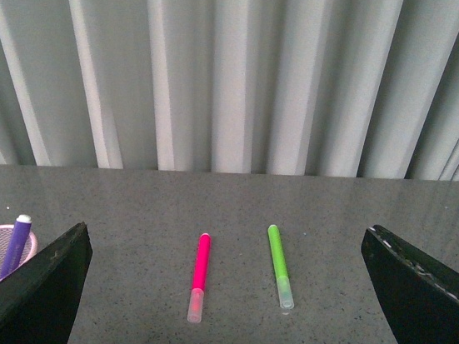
To line the gripper up with the purple pen at x=22, y=226, it needs to move 15 centimeters to the left.
To aim the arm at the green marker at x=279, y=263, jog it 10 centimeters to the right and 26 centimeters down.
The pink pen at x=203, y=253 lies roughly 36 centimeters from the fingertips.
Moving straight along its axis, the tool tip reaches the level of the green marker at x=279, y=263 after 23 centimeters.
